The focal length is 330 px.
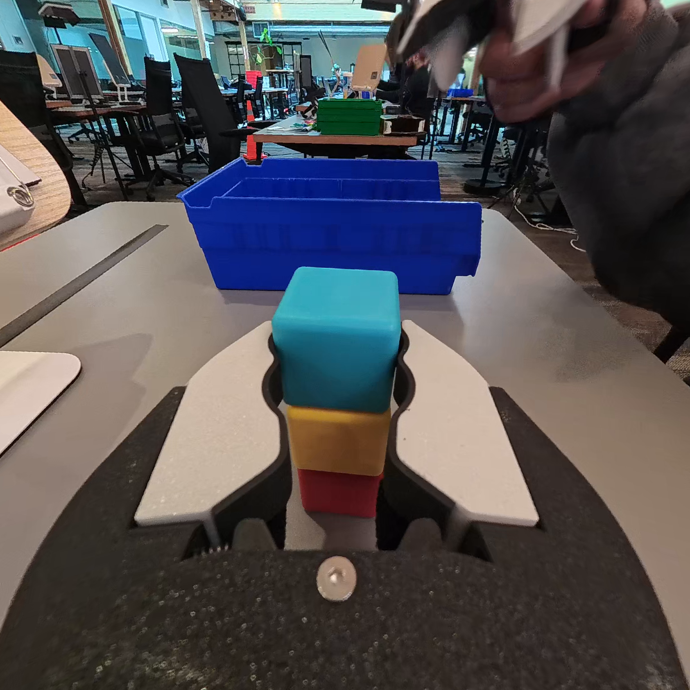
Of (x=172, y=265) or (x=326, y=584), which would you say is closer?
(x=326, y=584)

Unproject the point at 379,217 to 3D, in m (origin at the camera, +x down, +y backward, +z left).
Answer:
(-0.119, -0.308, -0.031)

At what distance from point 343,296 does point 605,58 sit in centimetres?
30.0

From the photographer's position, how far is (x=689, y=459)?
0.691 ft

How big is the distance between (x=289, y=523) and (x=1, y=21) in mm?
8153

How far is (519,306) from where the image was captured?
35.6cm

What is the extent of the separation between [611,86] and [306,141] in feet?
4.909

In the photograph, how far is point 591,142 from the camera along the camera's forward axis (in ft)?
0.966

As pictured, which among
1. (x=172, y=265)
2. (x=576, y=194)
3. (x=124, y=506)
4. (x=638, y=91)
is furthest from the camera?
(x=172, y=265)

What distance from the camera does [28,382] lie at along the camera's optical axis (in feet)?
0.816

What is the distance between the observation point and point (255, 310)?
1.122ft

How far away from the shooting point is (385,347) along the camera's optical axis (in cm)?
10.6

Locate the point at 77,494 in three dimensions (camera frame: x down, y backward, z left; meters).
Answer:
(0.029, -0.063, 0.053)

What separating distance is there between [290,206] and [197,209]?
0.290ft

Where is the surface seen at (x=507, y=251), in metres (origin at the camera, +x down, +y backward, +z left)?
(-0.134, -0.475, -0.229)

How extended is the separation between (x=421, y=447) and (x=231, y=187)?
45.9cm

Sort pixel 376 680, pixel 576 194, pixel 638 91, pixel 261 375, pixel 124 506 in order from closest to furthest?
pixel 376 680 < pixel 124 506 < pixel 261 375 < pixel 638 91 < pixel 576 194

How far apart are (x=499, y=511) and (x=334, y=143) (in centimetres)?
171.5

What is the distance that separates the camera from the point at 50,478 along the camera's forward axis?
0.192 metres

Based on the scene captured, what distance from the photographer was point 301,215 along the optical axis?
12.19 inches

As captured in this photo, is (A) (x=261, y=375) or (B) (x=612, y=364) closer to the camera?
(A) (x=261, y=375)

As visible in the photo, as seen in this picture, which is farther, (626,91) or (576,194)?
(576,194)

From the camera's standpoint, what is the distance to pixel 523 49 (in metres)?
0.179
